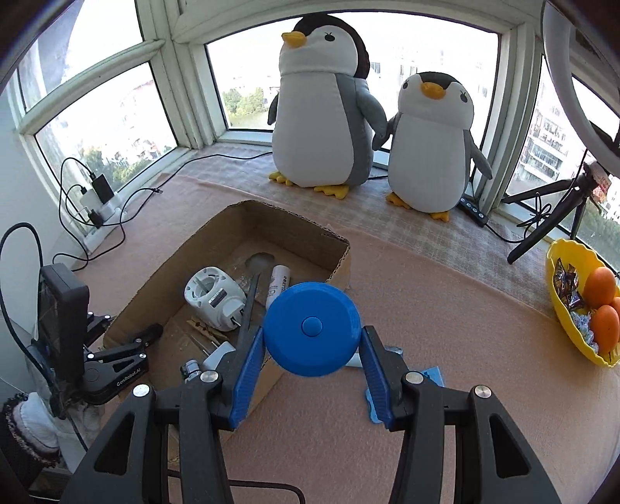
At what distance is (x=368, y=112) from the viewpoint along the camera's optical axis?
0.281 m

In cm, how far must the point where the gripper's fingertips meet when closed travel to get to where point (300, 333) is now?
2.1

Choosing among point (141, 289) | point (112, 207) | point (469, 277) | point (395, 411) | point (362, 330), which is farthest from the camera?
point (112, 207)

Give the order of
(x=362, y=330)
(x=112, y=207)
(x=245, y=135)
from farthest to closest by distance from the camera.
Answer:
(x=245, y=135), (x=112, y=207), (x=362, y=330)

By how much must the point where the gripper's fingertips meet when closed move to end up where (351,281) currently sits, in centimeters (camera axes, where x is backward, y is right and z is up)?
(-14.7, 4.6, 2.3)

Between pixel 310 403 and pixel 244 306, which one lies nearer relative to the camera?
pixel 310 403

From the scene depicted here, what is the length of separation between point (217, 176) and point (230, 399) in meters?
0.495

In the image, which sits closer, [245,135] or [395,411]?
[395,411]

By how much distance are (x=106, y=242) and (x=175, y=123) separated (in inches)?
15.10

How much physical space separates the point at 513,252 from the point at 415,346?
0.720 feet

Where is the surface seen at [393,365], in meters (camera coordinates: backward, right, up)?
(-0.083, 0.032, -0.037)

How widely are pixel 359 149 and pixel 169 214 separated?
366 mm

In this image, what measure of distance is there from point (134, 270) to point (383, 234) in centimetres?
40.2

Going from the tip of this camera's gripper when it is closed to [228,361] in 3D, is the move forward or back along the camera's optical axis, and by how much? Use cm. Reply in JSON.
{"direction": "back", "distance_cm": 4.3}

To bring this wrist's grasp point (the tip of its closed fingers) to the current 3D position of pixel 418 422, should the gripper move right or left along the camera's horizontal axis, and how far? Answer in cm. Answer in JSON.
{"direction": "right", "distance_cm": 3.0}

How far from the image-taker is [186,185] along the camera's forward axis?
0.461 metres

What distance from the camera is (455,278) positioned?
0.261 metres

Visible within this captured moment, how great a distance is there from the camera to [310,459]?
16.7cm

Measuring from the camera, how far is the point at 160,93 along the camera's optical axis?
0.422 m

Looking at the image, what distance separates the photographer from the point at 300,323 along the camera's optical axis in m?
0.112

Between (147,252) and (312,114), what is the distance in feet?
1.149

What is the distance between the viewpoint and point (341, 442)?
0.571 feet

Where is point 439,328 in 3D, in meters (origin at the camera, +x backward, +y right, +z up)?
(-0.229, 0.140, -0.064)

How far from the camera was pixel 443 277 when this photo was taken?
0.265m

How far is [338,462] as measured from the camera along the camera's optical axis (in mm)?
162

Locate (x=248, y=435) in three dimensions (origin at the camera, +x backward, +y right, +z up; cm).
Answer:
(-18.3, -6.0, -15.9)

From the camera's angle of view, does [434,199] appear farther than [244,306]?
Yes
